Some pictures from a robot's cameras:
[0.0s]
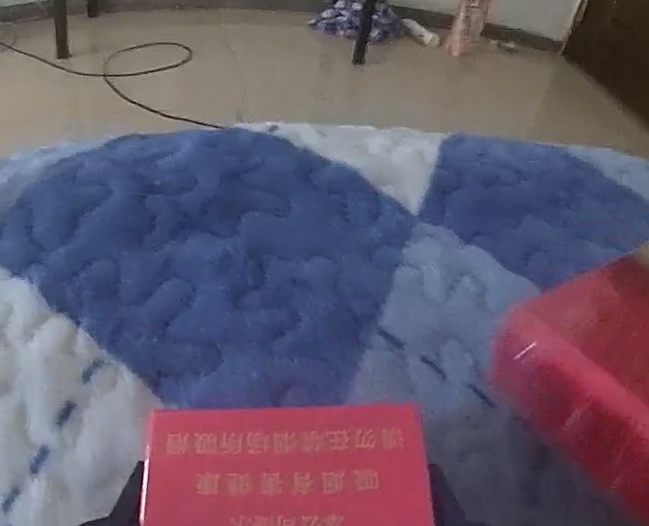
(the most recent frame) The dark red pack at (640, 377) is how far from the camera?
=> approximately 9.5 cm
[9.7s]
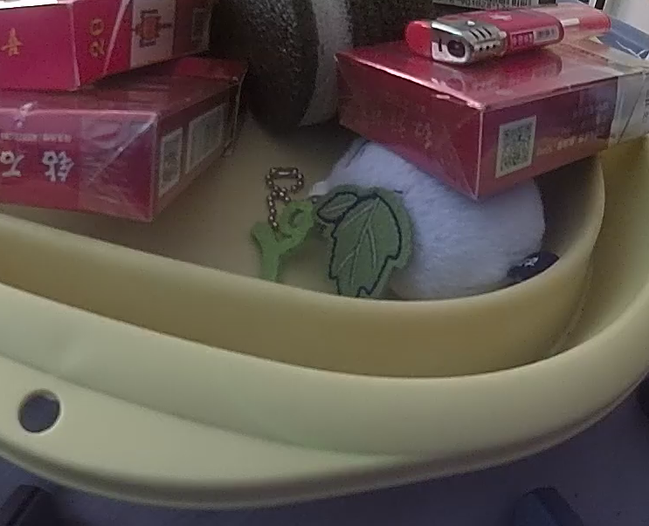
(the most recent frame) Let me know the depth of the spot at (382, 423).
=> approximately 6.6 cm
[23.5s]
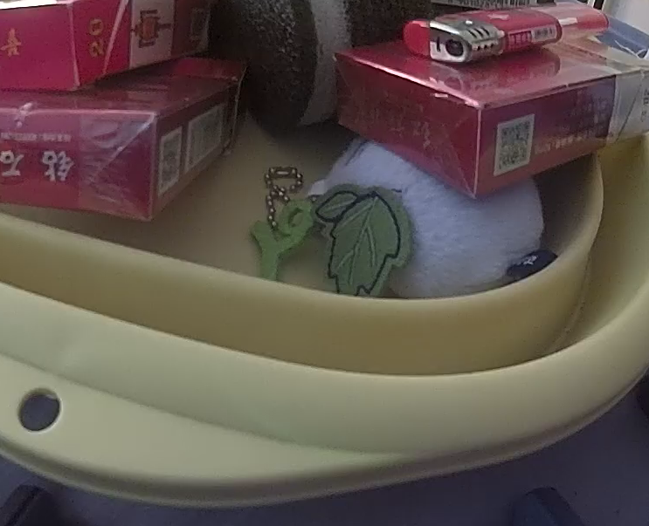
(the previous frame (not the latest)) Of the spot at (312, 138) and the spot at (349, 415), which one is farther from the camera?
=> the spot at (312, 138)
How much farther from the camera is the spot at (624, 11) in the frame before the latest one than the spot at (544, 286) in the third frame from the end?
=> 134.5 cm
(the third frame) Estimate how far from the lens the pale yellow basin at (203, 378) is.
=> approximately 6.2 cm
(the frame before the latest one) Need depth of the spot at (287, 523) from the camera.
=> approximately 10.3 cm
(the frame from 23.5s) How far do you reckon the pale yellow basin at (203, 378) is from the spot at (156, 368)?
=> approximately 0.6 cm
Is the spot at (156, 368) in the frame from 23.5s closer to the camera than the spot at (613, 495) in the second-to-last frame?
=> yes
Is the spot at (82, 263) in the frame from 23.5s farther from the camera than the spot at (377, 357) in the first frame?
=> no
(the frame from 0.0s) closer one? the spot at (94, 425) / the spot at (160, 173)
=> the spot at (94, 425)
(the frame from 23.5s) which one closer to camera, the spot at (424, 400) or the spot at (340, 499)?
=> the spot at (424, 400)
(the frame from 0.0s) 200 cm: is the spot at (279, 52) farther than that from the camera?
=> no
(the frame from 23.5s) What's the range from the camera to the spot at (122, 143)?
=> approximately 8.4 cm
